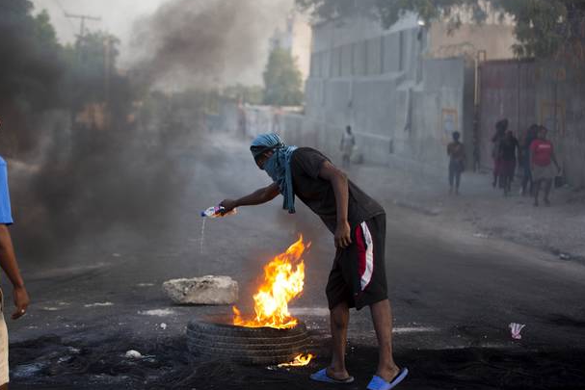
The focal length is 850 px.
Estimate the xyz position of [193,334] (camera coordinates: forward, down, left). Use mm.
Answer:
(5780, 951, 676)

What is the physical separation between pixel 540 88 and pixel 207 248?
32.4 ft

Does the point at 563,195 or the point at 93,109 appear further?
the point at 93,109

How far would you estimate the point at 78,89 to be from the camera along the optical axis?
22.5 metres

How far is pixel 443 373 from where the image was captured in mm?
5319

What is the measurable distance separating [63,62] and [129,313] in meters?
16.0

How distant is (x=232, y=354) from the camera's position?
18.1 ft

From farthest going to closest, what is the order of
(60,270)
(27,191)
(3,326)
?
1. (27,191)
2. (60,270)
3. (3,326)

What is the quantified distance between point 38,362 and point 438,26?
22.3 m

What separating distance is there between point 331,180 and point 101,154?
15.5 metres

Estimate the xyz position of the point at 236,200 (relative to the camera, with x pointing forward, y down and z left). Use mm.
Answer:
(5732, 39, 377)

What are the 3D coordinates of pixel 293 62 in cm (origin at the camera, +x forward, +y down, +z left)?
(6180, -967, -7)

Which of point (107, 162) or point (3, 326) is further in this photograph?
point (107, 162)

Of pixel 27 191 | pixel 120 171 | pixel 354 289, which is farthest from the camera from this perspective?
pixel 120 171

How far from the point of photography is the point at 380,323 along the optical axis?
16.3 feet

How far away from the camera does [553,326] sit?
688cm

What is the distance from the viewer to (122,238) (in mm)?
12931

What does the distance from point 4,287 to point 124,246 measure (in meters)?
3.30

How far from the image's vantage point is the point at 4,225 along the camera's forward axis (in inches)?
147

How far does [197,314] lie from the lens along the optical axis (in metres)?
7.28

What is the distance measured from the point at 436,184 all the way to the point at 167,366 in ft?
58.4

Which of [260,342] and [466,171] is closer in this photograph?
[260,342]

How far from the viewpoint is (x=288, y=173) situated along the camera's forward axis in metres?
5.10
